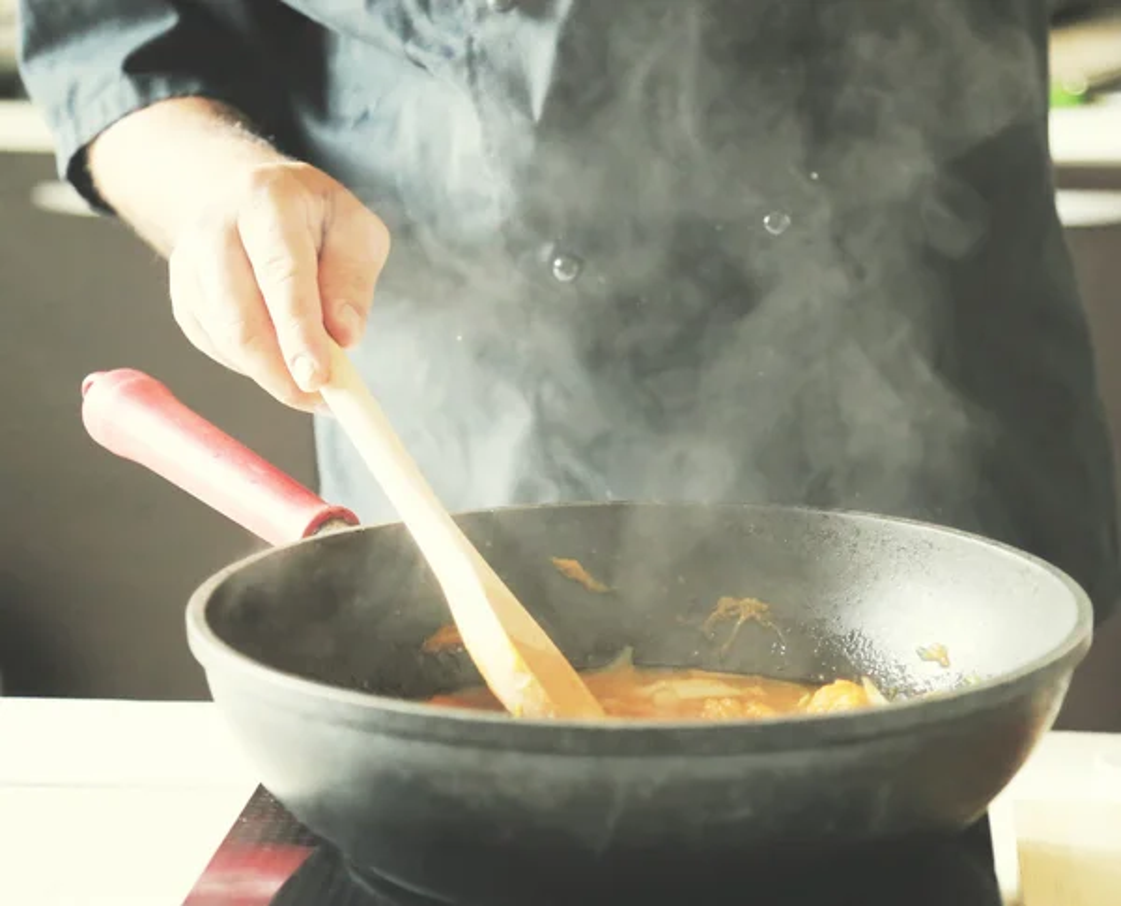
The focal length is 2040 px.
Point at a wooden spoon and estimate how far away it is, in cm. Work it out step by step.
Location: (460, 568)
Edge pixels: (333, 344), (561, 714)
Size in the image = sqrt((561 - 333)^2 + (714 - 344)^2) = 435 px
Actual size ≈ 14.2 cm
Depth = focal length * actual size / size in the image = 2040 * 14.2 / 435 = 66.6 cm
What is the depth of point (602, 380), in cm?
83.8
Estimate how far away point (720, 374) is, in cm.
83.3
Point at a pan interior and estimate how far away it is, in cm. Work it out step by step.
Location: (664, 602)
Edge pixels: (208, 609), (1082, 602)
Size in the image = sqrt((1082 - 208)^2 + (609 - 602)^2) = 874 px
Actual size ≈ 30.5 cm
Depth = focal length * actual size / size in the image = 2040 * 30.5 / 874 = 71.2 cm
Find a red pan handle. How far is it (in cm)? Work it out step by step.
Location: (200, 456)
Edge pixels: (83, 385), (355, 523)
Size in the image = sqrt((355 - 83)^2 + (523 - 385)^2) = 305 px
Actual size ≈ 10.8 cm
Depth = focal length * actual size / size in the image = 2040 * 10.8 / 305 = 72.2 cm
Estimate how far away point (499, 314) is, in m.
0.852
